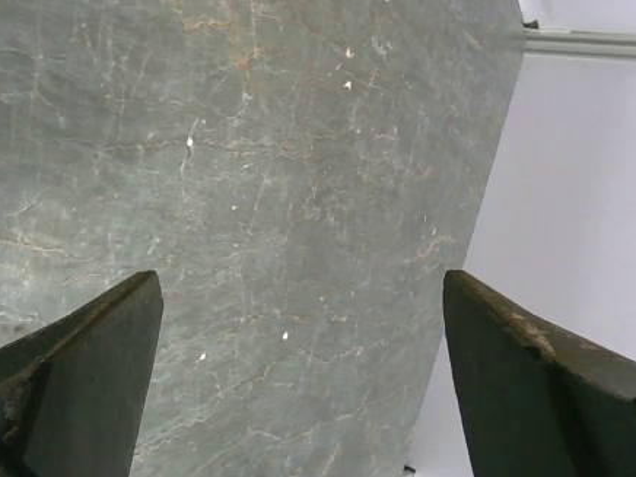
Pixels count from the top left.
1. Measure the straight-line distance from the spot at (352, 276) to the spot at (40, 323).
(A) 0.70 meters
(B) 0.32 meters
(B) 0.32 meters
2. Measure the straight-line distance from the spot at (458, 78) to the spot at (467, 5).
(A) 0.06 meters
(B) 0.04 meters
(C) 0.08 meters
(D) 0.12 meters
(C) 0.08 meters
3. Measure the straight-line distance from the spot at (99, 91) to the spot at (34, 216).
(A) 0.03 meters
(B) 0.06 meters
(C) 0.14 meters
(B) 0.06 meters
